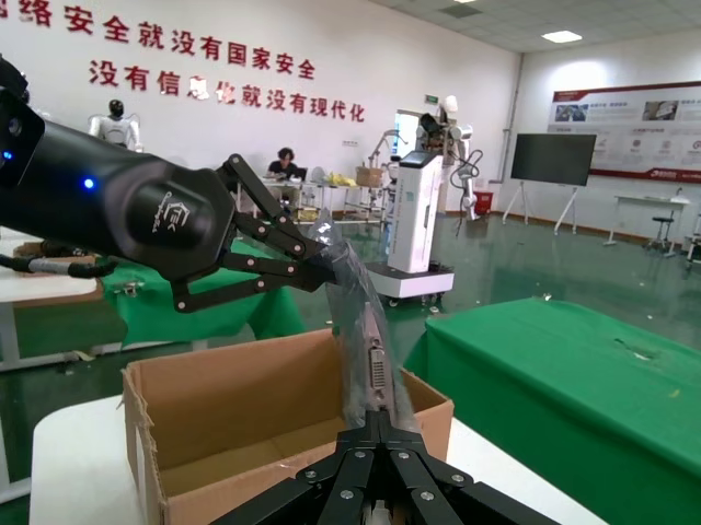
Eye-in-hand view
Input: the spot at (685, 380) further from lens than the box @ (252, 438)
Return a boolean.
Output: True
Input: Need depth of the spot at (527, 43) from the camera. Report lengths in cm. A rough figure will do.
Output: It's 689cm away.
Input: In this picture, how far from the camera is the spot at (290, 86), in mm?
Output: Close to 5940mm.
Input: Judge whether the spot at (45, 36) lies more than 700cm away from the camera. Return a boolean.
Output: False
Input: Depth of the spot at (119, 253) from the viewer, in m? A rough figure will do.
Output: I'd estimate 0.26m.
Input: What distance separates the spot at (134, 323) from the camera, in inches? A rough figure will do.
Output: That's 50in.
